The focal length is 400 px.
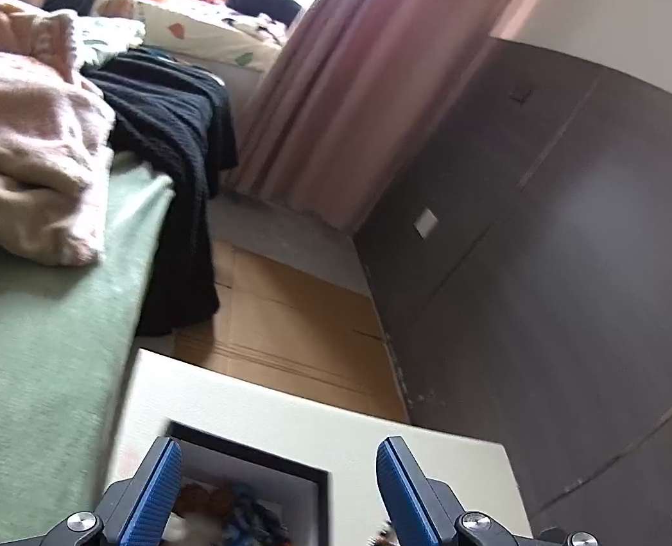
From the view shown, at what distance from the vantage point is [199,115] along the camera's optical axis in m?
0.79

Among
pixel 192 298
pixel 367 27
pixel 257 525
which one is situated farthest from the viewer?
pixel 367 27

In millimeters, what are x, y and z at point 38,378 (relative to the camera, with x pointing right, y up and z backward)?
(-199, -64, -204)

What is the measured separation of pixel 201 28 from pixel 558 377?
1.58m

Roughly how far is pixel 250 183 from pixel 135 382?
135.2 cm

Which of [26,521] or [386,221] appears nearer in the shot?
[26,521]

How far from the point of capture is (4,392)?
179 mm

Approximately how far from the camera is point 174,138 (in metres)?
0.55

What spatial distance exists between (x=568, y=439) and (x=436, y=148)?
117.0cm

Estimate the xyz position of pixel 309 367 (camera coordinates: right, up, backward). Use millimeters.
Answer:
(-70, -253, -1032)

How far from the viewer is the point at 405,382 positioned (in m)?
1.17

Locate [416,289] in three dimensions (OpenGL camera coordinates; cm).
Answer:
(27.1, -4.8, -130.7)

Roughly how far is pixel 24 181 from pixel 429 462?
0.47 m

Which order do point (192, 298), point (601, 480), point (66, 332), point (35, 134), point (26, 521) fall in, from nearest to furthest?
point (26, 521) < point (66, 332) < point (35, 134) < point (601, 480) < point (192, 298)

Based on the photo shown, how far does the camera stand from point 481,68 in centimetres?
137.0

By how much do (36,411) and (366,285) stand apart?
1.42m

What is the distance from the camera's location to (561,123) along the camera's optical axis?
0.96 meters

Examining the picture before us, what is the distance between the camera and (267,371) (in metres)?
0.94

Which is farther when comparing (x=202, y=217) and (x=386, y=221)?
(x=386, y=221)

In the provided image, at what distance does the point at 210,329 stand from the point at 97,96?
0.65 meters

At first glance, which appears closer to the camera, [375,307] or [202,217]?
[202,217]

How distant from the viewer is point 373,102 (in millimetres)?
1431

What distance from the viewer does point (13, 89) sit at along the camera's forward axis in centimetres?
26.2
